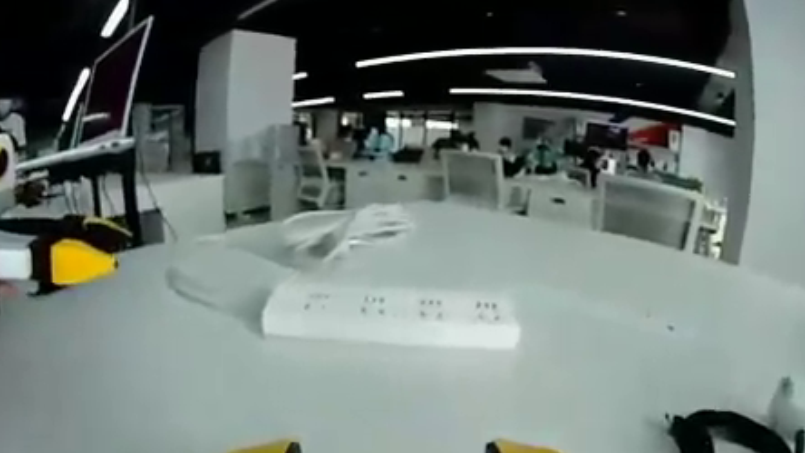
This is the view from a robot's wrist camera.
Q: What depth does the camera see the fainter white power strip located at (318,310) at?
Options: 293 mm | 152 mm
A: 293 mm
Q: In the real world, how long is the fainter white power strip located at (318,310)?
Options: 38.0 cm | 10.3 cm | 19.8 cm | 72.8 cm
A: 19.8 cm
